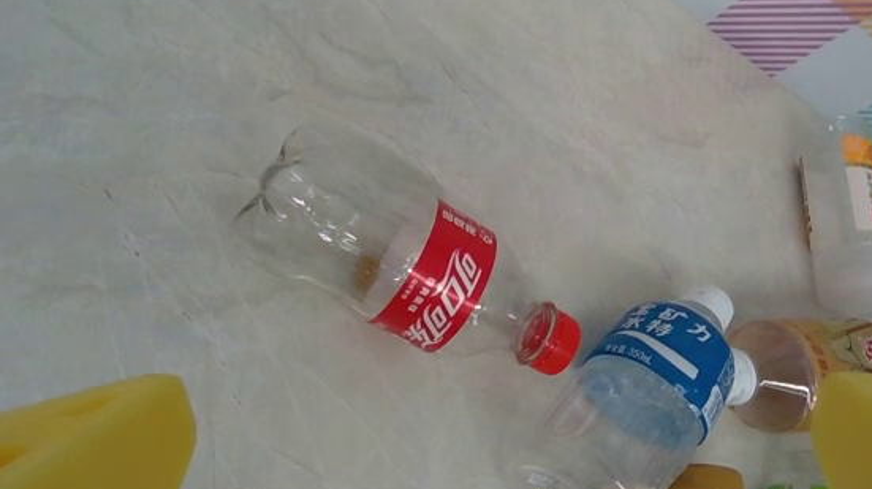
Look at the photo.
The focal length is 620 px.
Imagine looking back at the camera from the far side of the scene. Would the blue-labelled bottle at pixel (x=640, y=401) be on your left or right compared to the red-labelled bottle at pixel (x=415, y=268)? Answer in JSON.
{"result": "left"}

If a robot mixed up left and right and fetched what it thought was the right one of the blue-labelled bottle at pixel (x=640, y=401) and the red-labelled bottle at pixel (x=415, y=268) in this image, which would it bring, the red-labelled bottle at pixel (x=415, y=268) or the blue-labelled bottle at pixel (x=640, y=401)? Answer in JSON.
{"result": "the red-labelled bottle"}

